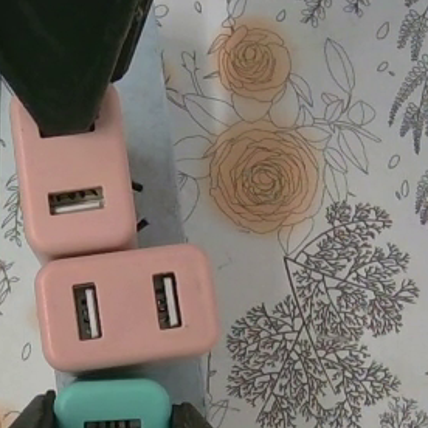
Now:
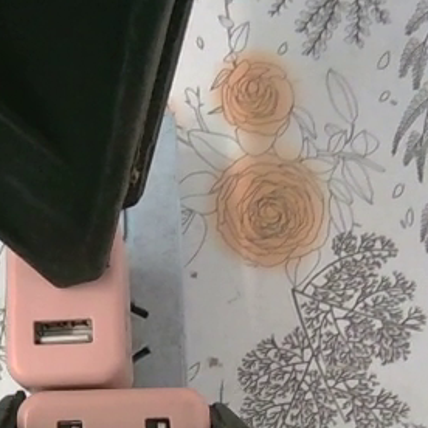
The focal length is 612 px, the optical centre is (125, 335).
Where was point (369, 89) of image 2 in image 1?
[367, 58]
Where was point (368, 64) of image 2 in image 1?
[367, 34]
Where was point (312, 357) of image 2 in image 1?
[302, 326]
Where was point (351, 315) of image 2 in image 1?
[343, 285]
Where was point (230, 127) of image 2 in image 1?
[225, 92]
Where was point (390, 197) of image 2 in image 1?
[385, 168]
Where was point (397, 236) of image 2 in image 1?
[392, 207]
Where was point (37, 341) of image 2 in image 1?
moved
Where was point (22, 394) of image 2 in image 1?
moved
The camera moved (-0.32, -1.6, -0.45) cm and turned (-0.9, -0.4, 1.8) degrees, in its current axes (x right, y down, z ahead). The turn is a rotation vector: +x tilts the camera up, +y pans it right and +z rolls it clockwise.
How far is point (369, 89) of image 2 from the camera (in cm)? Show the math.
Match in image 1: (367, 58)
Lens distortion: small
With the camera's turn undone = (367, 58) rotated by (0.9, 0.4, -1.8) degrees = (365, 38)
Shift in y = 38 - 89 = -51 px
Pixels from centre = 38 - 335 = -297 px
Depth = (focal length * move down - pixels from centre * move ahead) / shift = (612 * (-1.6) - (-297) * (-0.45)) / (-51) = (-979.2 - 133.65) / (-51) = -1112.85 / (-51) = 21.8 cm
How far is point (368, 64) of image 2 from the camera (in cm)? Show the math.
Match in image 1: (367, 34)
Lens distortion: small
With the camera's turn undone = (367, 34) rotated by (0.9, 0.4, -1.8) degrees = (364, 13)
Shift in y = 13 - 64 = -51 px
Pixels from centre = 13 - 335 = -322 px
Depth = (focal length * move down - pixels from centre * move ahead) / shift = (612 * (-1.6) - (-322) * (-0.45)) / (-51) = (-979.2 - 144.9) / (-51) = -1124.1 / (-51) = 22.0 cm
